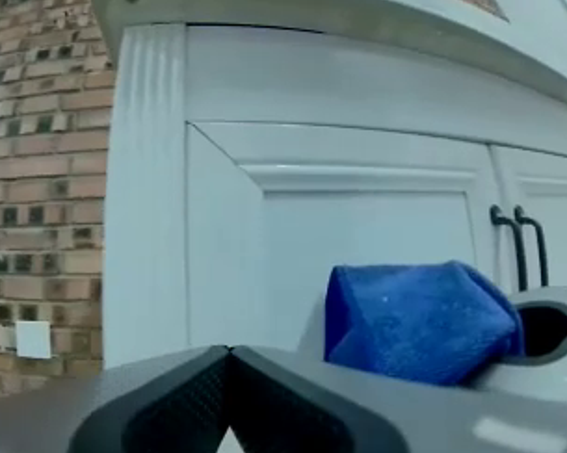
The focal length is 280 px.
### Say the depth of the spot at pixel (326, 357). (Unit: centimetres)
~18 cm.

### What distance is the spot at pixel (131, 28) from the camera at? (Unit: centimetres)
~17 cm.

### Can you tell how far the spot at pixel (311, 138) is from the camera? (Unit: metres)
~0.20 m.

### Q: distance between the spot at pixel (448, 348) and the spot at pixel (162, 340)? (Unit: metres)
~0.14 m.

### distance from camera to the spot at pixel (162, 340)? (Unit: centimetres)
~15 cm.

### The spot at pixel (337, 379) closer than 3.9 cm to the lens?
No.

